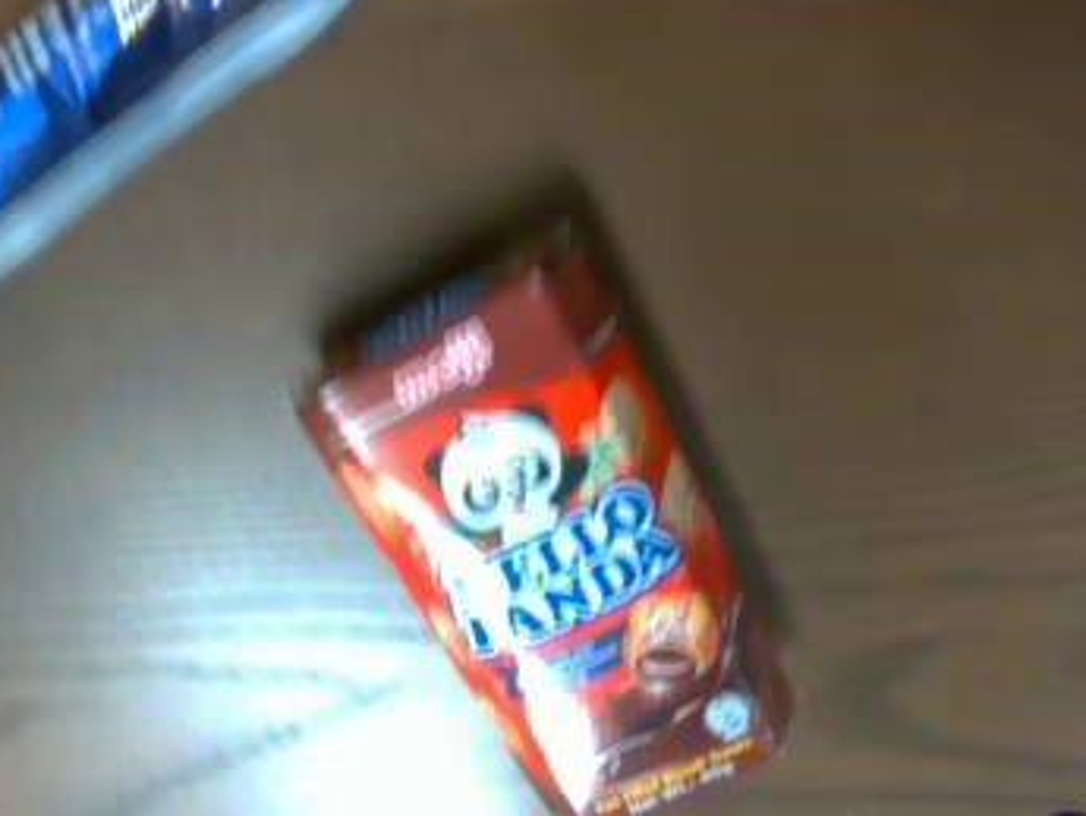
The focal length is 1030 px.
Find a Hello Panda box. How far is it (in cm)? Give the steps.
Pixel: (489, 423)
Endpoints: (425, 613), (694, 475)
Apparent size = √((694 - 425)² + (613 - 475)²) = 302 px
True size ≈ 7.6 cm
Depth = focal length × true size / apparent size = 1030 × 7.6 / 302 = 25.9 cm
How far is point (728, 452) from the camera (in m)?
0.289
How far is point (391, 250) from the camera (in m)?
0.267
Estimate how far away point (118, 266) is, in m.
0.265
